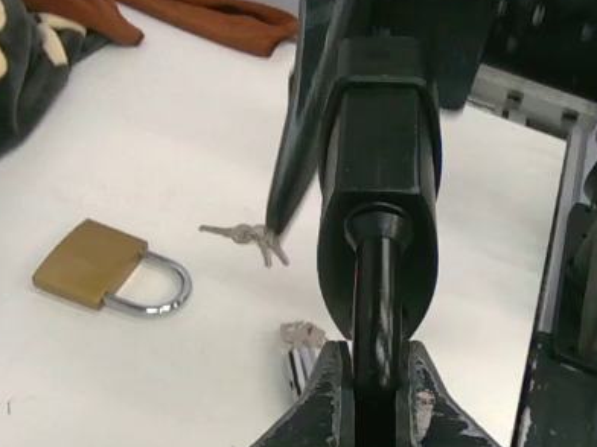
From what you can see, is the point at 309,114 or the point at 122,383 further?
the point at 122,383

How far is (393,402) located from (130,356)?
373mm

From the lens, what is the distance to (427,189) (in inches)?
4.92

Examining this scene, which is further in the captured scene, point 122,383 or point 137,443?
point 122,383

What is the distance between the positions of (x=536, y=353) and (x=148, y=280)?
0.301m

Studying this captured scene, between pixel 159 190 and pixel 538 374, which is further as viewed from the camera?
pixel 159 190

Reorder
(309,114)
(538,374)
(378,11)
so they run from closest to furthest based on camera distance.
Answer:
(309,114) → (378,11) → (538,374)

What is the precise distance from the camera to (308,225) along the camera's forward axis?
56.1 centimetres

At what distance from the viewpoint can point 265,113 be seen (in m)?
0.670

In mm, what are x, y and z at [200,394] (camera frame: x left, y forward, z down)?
(63, 436, 113)

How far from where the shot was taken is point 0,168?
1.866ft

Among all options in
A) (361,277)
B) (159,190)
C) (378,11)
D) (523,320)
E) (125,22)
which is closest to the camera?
(361,277)

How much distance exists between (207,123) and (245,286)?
0.202 m

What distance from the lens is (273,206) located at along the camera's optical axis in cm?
18.0

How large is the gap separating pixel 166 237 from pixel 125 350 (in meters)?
0.109

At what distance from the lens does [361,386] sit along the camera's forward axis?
11.0 centimetres

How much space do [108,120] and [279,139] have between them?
0.153 metres

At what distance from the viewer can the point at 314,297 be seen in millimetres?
506

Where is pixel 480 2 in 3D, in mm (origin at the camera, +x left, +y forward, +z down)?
(-55, 197, -67)

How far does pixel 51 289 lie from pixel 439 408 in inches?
16.72

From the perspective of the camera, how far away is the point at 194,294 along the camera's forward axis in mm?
496

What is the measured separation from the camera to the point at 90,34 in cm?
69.8

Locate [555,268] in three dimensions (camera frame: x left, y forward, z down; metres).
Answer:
(-0.226, 0.554, 0.039)
